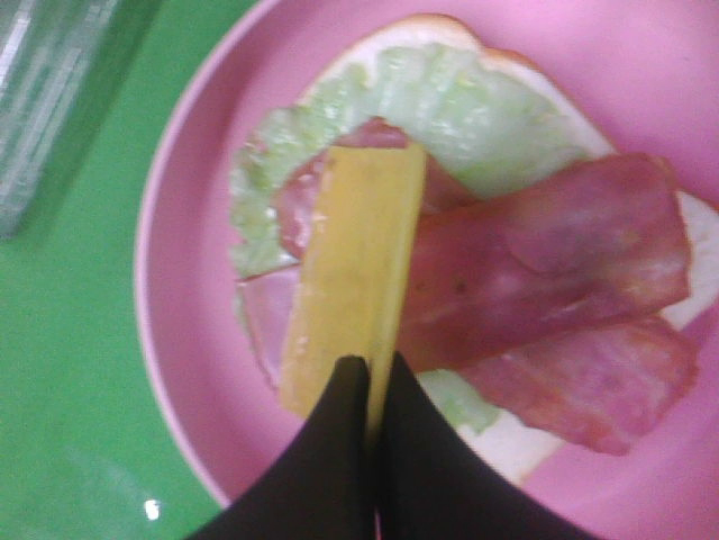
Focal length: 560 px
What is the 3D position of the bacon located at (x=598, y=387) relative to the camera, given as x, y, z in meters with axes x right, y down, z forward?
[0.067, 0.039, 0.159]
